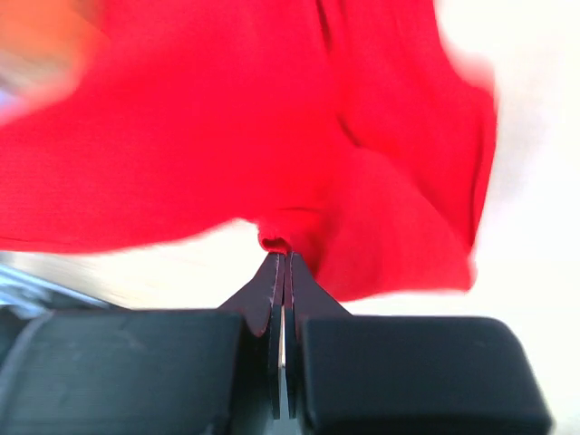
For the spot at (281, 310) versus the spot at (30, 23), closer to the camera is the spot at (281, 310).
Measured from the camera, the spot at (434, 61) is 33 cm away.
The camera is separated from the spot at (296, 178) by 37 cm.
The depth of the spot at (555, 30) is 31 cm.
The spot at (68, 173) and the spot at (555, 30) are 46 cm apart.
